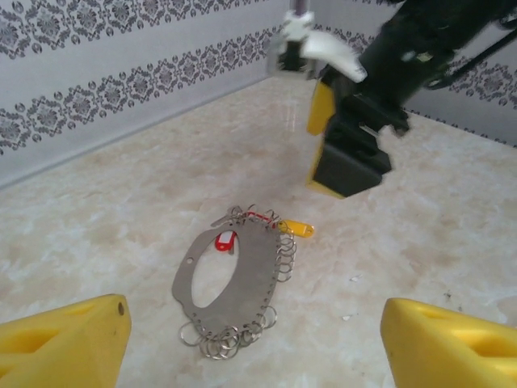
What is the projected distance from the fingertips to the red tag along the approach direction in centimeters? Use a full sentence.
Depth-wise, along the approach, the red tag lies in front of the fingers by 28.0 centimeters.
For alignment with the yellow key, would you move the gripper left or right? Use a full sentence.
The lateral correction needed for the yellow key is to the right.
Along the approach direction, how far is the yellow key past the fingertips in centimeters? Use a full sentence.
The approach-axis offset between the TCP and the yellow key is 29.7 centimeters.
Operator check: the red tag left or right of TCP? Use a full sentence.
With respect to the fingers, the red tag is located on the left.
